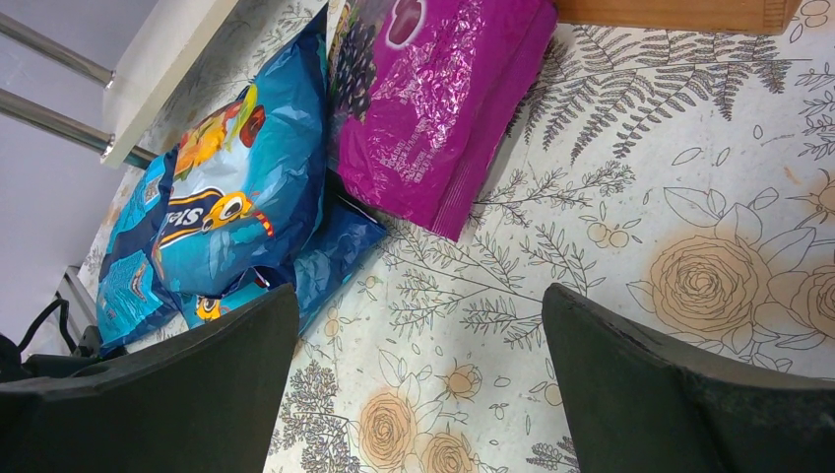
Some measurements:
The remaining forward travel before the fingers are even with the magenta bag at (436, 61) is 115 millimetres.
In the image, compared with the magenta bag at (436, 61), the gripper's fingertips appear lower.
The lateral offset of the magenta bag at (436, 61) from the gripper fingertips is 8 millimetres to the right.
